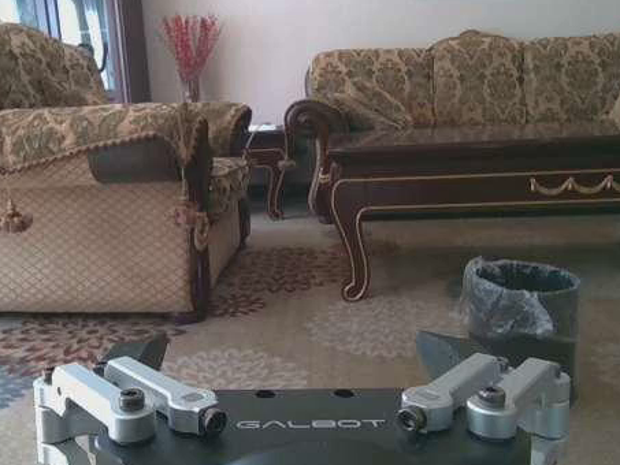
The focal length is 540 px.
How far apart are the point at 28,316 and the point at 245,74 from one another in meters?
2.416

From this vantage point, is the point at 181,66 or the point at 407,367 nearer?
the point at 407,367

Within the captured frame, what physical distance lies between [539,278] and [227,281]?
1.134 metres

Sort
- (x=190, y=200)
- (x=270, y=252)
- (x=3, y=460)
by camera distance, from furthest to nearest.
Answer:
1. (x=270, y=252)
2. (x=190, y=200)
3. (x=3, y=460)

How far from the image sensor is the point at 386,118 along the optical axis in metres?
2.899

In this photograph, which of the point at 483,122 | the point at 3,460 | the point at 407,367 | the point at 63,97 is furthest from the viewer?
the point at 483,122

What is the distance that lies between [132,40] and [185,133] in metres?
2.320

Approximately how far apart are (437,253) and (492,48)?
1.666m

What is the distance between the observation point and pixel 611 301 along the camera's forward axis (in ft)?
5.667

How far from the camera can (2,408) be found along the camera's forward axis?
3.916 ft

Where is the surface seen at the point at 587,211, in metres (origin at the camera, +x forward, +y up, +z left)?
(2.844, 0.110, -1.403)

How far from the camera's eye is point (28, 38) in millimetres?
1782

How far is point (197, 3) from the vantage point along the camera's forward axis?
3543mm

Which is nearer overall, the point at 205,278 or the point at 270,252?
the point at 205,278

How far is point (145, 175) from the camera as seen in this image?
1430mm

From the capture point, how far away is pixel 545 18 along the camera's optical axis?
11.507 feet

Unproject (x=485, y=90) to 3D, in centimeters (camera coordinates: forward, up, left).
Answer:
(330.6, 85.3, -104.7)

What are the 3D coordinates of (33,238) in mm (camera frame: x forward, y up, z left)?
(1561, -19, 834)

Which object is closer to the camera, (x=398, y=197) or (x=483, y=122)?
(x=398, y=197)

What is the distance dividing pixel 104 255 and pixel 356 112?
1716 millimetres

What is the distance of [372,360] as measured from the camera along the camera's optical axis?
1.402 m

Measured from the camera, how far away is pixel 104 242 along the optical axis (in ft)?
5.129

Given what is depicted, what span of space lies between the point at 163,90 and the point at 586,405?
3.270 m
